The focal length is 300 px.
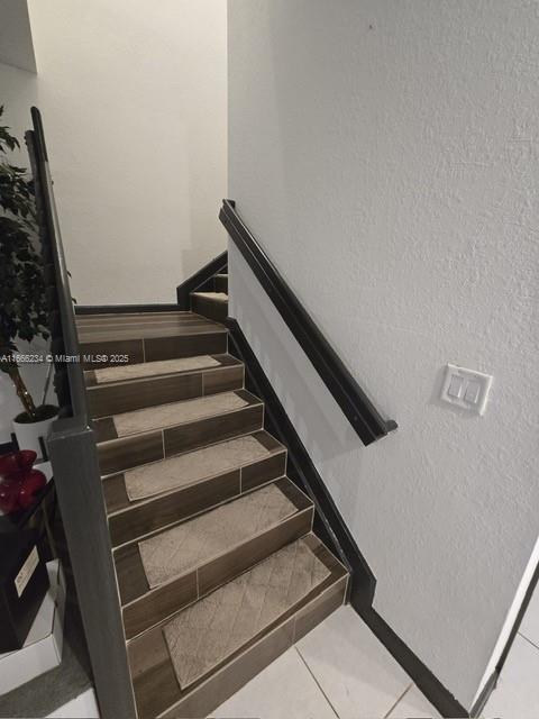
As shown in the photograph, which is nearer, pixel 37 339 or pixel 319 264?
pixel 319 264

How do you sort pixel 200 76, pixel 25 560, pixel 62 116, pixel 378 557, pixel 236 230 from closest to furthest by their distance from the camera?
pixel 25 560
pixel 378 557
pixel 236 230
pixel 62 116
pixel 200 76

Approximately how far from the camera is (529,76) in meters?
0.65

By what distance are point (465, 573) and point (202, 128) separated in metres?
3.21

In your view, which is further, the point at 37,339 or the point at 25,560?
the point at 37,339

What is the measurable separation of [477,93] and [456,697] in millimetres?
1748

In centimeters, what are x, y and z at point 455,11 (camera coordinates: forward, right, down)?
(76, 46, -86)

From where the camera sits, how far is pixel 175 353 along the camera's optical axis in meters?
1.85

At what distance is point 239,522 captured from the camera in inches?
51.6

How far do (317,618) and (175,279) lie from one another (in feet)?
8.04

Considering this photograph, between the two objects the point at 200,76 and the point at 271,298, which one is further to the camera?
the point at 200,76

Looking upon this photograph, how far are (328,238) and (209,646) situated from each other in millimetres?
1515

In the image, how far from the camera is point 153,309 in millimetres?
2568

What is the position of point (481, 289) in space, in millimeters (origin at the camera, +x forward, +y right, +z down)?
(777, 541, -180)

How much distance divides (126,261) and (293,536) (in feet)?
7.38

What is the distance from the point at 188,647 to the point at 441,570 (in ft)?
2.86

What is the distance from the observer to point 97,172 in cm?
218

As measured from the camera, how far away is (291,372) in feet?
4.93

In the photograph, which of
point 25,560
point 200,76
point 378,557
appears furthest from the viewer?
point 200,76

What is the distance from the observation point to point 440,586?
3.20 feet

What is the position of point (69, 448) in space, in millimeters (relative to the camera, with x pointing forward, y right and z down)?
(547, -361, 161)

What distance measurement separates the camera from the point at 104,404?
145 centimetres

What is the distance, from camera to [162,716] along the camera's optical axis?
2.90 ft
